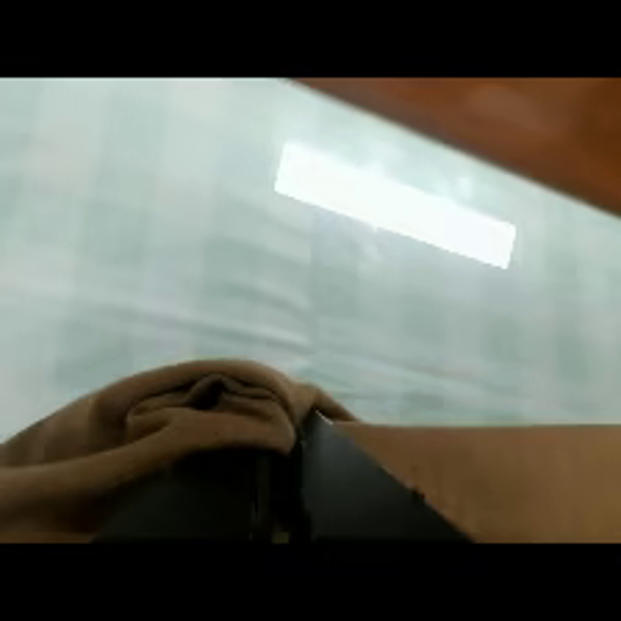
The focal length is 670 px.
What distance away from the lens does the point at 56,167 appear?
1.388ft

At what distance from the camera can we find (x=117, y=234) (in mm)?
427

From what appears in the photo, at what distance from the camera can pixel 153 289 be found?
427 millimetres

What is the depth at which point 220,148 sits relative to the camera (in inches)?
19.10

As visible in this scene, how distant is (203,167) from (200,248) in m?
0.064

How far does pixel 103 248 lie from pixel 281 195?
0.143 metres

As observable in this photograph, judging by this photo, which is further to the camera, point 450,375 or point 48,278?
point 450,375

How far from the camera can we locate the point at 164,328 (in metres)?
0.421

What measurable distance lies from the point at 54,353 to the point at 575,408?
0.422 m

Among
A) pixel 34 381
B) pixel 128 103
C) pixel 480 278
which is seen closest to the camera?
pixel 34 381

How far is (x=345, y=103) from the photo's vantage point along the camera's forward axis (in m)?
0.555

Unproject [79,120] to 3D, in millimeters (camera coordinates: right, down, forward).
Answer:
(-139, -133, 440)

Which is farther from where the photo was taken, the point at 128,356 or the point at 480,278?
the point at 480,278

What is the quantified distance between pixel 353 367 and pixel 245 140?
0.614 feet

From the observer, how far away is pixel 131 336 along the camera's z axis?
41.0 cm

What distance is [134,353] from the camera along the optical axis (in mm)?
407

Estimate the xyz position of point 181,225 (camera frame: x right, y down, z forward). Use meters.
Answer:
(-0.073, -0.065, 0.450)

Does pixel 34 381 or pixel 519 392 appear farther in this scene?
pixel 519 392

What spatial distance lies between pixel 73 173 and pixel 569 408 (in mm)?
432

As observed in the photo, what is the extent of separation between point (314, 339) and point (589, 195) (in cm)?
37.5

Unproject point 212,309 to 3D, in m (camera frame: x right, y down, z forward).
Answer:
(-0.051, -0.008, 0.441)

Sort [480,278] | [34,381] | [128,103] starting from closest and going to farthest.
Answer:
[34,381], [128,103], [480,278]

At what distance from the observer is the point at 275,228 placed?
0.484 m
